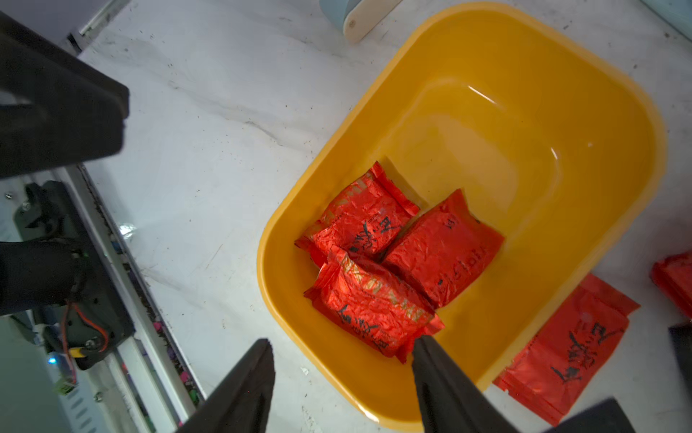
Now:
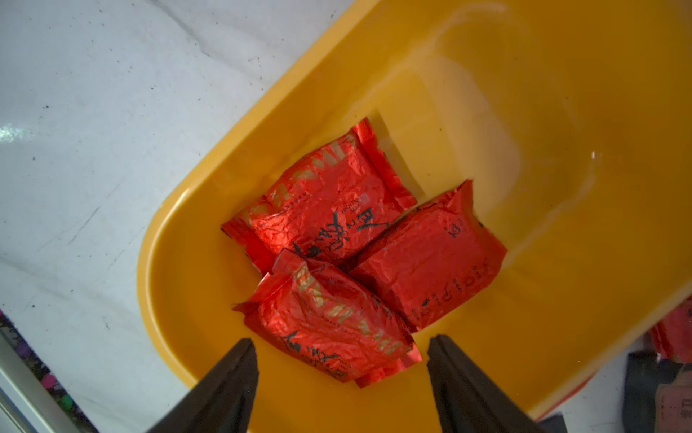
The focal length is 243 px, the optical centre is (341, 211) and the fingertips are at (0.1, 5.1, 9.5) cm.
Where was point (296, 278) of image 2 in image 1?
[342, 265]
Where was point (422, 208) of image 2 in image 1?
[425, 212]
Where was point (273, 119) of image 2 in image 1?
[320, 169]
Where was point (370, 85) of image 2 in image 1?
[378, 142]
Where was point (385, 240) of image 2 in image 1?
[402, 238]
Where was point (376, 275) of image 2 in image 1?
[399, 264]
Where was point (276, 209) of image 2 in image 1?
[327, 225]
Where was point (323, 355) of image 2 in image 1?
[368, 326]
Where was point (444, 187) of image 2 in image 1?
[442, 197]
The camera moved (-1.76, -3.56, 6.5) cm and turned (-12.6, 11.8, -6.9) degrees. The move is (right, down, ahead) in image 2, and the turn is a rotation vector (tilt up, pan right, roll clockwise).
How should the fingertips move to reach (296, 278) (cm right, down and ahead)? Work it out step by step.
Match in image 1: (342, 265)
Lens distortion: small
Corrected for the turn = (342, 265) rotated by (12.6, -11.8, 6.9) degrees = (288, 208)
Shift in y = 208 − 278 = -70 px
Pixels from centre = 208 − 211 = -3 px
Depth = (focal length × move down − pixels from centre × move ahead) / shift = (243 × (-3.56) − (-3) × 6.5) / (-70) = (-865.08 − (-19.5)) / (-70) = -845.58 / (-70) = 12.1 cm
Right of the camera ≈ -2.3 cm
Down from the camera ≈ 3.1 cm
Offset = (right, down, depth) − fingertips = (-2.3, 3.1, 12.1) − (0.1, 5.1, 9.5) = (-2.4, -2.0, 2.6) cm
Between the fingers? no
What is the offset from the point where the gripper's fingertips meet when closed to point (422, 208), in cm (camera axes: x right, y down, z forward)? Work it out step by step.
Match in image 1: (425, 212)
Lens distortion: small
Corrected for the turn = (425, 212) rotated by (12.6, -11.8, 6.9) degrees = (375, 166)
Shift in x = 375 − 422 = -47 px
Pixels from centre = 375 − 341 = 34 px
Depth = (focal length × move right − pixels from centre × move ahead) / shift = (243 × (-1.76) − 34 × 6.5) / (-47) = (-427.68 − 221) / (-47) = -648.68 / (-47) = 13.8 cm
Right of the camera = (x − centre x) × depth / focal length = (422 − 341) × 13.8 / 243 = 4.6 cm
Down from the camera = (y − centre y) × depth / focal length = (208 − 211) × 13.8 / 243 = -0.2 cm
Offset = (right, down, depth) − fingertips = (4.6, -0.2, 13.8) − (0.1, 5.1, 9.5) = (4.5, -5.3, 4.3) cm
Between the fingers? no
